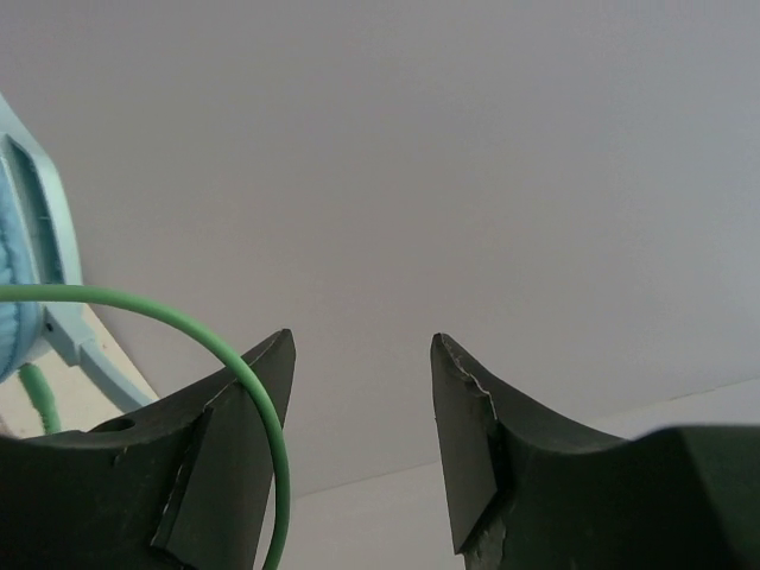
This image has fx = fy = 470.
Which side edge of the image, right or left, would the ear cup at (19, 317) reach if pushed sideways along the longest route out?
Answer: right
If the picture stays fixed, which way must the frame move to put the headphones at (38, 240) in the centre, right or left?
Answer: left
